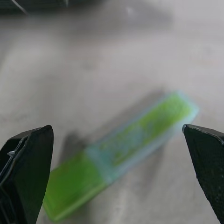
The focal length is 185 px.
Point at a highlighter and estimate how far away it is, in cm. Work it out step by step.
Position in the image: (119, 154)
Endpoints: (104, 137), (127, 168)
Span in pixels = √((127 - 104)² + (168 - 137)²) = 39 px
Actual span ≈ 2.2 cm
Distance from the camera = focal length × actual span / span in pixels = 185 × 2.2 / 39 = 10.4 cm
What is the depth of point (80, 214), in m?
0.101
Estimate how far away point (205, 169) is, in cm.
8.1
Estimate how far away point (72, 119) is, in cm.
13.0
